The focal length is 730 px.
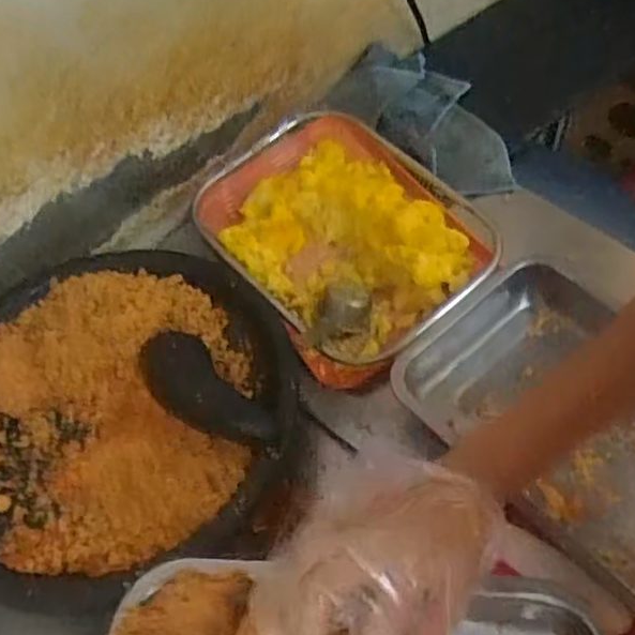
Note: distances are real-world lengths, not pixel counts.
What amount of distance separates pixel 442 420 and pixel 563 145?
78.5 cm

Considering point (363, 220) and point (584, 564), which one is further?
point (363, 220)

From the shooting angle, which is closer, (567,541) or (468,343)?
(567,541)

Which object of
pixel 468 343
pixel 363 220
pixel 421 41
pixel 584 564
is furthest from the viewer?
pixel 421 41

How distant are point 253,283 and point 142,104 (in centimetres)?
19.8

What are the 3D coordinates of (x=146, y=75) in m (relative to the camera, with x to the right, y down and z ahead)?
(-0.156, -0.225, 0.687)

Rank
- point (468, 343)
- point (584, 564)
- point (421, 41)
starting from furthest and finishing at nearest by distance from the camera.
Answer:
point (421, 41)
point (468, 343)
point (584, 564)

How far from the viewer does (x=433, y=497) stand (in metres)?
0.426

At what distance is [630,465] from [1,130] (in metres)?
0.591

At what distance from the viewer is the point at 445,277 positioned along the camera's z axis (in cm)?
70.1

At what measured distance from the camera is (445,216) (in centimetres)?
73.1

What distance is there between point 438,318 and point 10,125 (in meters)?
0.400

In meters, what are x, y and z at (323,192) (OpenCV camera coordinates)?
(0.010, -0.134, 0.781)

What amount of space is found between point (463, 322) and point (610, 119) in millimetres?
725

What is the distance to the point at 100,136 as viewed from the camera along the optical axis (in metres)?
0.680

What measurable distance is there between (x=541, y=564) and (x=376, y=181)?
422 millimetres

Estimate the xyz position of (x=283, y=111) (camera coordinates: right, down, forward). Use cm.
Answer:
(-3.5, -23.5, 83.8)

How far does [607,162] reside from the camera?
4.185ft

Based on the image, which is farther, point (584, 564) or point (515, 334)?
point (515, 334)

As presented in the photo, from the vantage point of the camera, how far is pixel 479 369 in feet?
2.166

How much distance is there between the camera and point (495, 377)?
0.658m

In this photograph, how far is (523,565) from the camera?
552 mm

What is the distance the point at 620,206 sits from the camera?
1358 millimetres
